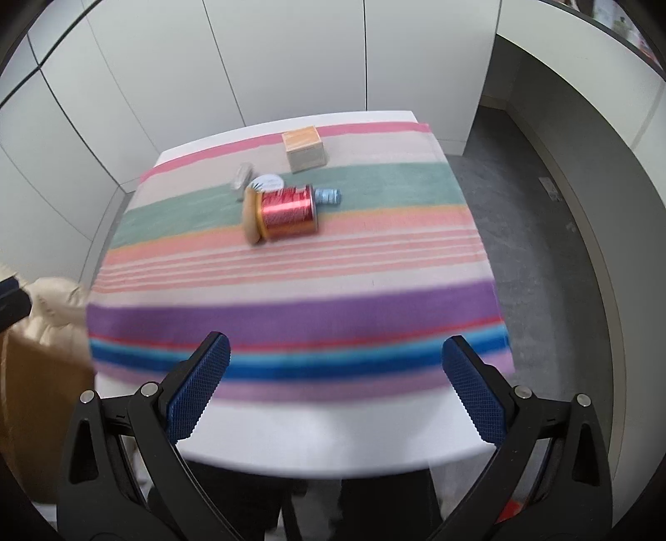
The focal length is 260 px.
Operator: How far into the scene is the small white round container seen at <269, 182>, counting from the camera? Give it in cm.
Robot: Around 33.4 centimetres.
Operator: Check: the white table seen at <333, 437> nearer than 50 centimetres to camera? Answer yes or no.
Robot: Yes.
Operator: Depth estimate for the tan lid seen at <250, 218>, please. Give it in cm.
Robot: 26.3 centimetres from the camera.
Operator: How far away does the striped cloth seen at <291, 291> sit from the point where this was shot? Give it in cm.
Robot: Estimated at 27.7 centimetres.
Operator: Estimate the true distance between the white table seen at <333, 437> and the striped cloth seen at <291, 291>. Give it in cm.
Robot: 16.1 centimetres
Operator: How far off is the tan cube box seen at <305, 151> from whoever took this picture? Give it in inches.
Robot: Roughly 12.9 inches.
